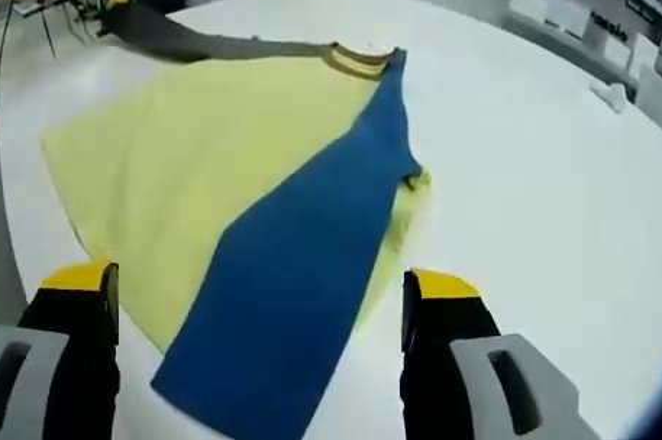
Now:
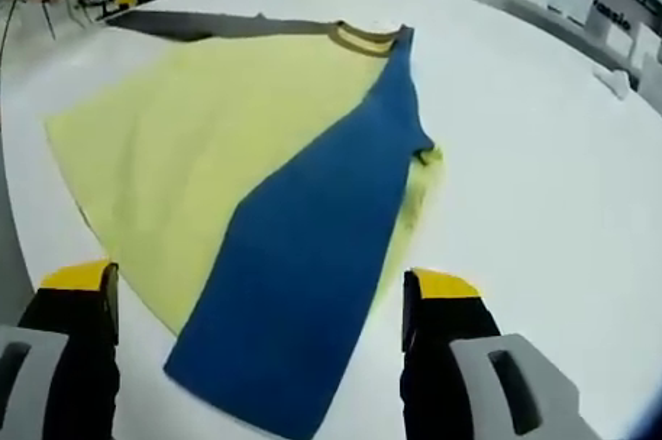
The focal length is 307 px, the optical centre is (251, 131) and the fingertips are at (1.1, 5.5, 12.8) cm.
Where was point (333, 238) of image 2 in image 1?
[319, 261]
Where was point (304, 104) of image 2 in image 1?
[296, 129]
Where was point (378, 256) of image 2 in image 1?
[363, 279]
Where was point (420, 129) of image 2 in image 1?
[409, 154]
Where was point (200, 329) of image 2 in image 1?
[187, 346]
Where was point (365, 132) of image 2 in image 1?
[355, 157]
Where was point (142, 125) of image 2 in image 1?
[137, 146]
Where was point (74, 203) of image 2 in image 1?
[68, 220]
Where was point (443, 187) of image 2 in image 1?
[432, 210]
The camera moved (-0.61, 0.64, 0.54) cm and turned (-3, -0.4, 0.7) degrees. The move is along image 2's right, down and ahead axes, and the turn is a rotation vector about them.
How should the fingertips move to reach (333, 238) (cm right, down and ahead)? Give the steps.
Same point in image 1: (319, 261)
Lens distortion: small
Without the rotation = (319, 261) rotated by (3, 0.4, -0.7) degrees = (321, 242)
Disparity in x = 321 - 333 = -12 px
Pixels from centre = 321 - 251 = 70 px
Depth = (focal length × move right - pixels from centre × move ahead) / disparity = (307 × (-0.61) - 70 × 0.54) / (-12) = (-187.27 - 37.8) / (-12) = -225.07 / (-12) = 18.8 cm
Right of the camera ≈ 5.4 cm
Down from the camera ≈ 7.0 cm
From the fingertips = (right, down, depth) - fingertips = (5.4, 7.0, 18.8) - (1.1, 5.5, 12.8) = (4.3, 1.5, 6.0) cm
Would closing now pinch that exact spot? no
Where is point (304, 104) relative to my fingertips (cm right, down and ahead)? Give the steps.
Same point in image 1: (296, 129)
Lens distortion: small
Without the rotation = (296, 129) rotated by (3, 0.4, -0.7) degrees = (298, 112)
Disparity in y = 112 - 104 = 8 px, too small to triangulate
Estimated depth ≈ 30.0 cm
Right of the camera = (x - centre x) × depth / focal length = (304 - 251) × 30.0 / 307 = 5.2 cm
Down from the camera = (y - centre y) × depth / focal length = (104 - 131) × 30.0 / 307 = -2.6 cm
From the fingertips = (right, down, depth) - fingertips = (5.2, -2.6, 30.0) - (1.1, 5.5, 12.8) = (4.1, -8.1, 17.2) cm
Would closing now pinch that exact spot? no
